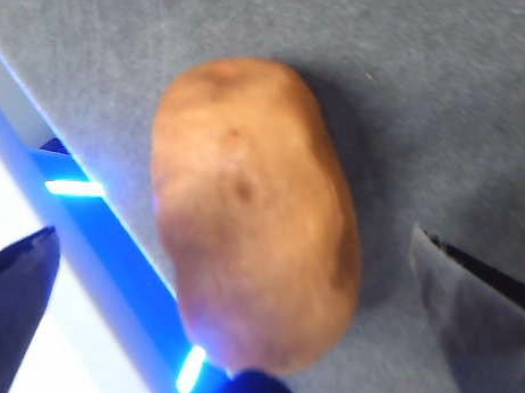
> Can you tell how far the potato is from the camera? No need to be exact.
Roughly 137 mm
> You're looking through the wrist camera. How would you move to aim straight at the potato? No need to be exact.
Right by 2 mm, then up by 1 mm
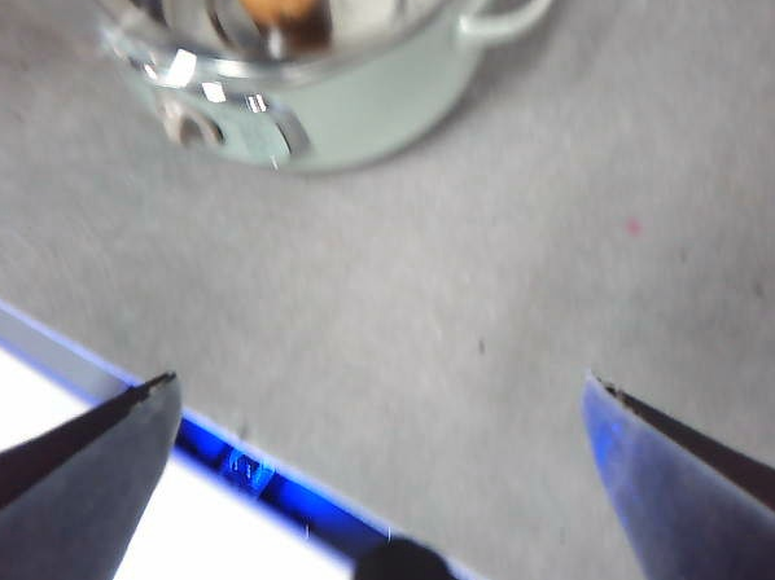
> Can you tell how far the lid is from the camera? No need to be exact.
Roughly 388 mm
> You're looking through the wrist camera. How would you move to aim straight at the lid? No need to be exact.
Left by 96 mm, then up by 88 mm
